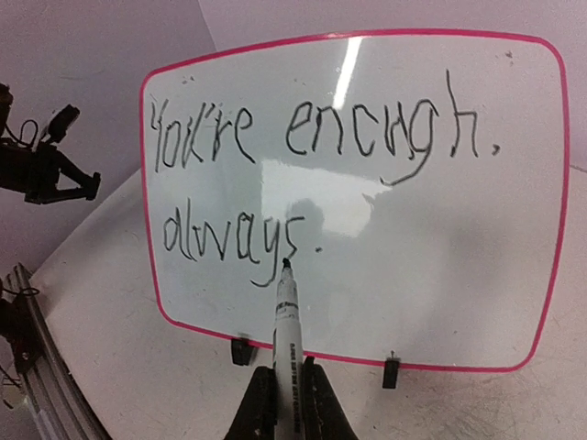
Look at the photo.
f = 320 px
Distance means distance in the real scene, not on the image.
The Euclidean distance from the spot at (179,157) to the spot at (199,93) measures 6.9 cm.
The 3D distance between the spot at (382,125) and the spot at (519,351) comes to 24.4 cm.
From the lens, the spot at (179,157) is about 30.7 cm away.
